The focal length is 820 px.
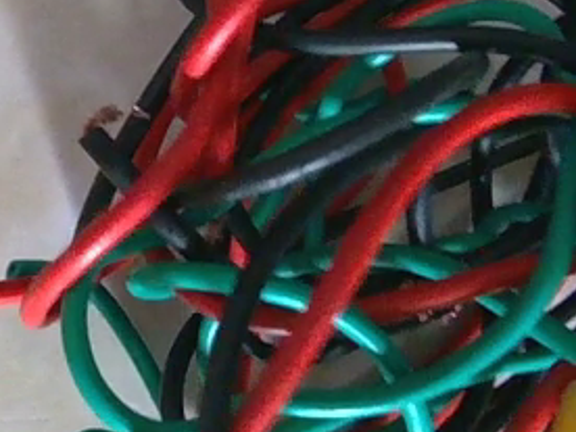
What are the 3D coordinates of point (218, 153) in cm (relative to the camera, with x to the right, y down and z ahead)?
(-0.8, -0.7, 9.7)

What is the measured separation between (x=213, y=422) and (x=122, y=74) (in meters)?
0.069

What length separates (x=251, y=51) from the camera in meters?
0.101

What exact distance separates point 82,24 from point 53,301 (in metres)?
0.053

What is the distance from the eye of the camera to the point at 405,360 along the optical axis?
0.101m

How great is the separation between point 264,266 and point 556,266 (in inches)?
1.29

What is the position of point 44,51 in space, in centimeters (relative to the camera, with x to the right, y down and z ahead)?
(-3.9, -2.7, 12.7)

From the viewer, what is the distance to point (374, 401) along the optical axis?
3.78 inches

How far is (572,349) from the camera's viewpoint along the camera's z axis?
0.334 feet

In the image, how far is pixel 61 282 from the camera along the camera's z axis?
0.094 meters

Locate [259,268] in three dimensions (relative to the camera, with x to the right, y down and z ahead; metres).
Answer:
(-0.003, 0.005, 0.090)

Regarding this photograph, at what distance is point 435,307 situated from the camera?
0.099 metres

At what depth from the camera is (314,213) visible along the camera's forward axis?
0.093 meters

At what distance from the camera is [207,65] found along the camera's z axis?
0.304 feet

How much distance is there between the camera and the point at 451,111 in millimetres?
95

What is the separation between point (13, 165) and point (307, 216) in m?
0.055
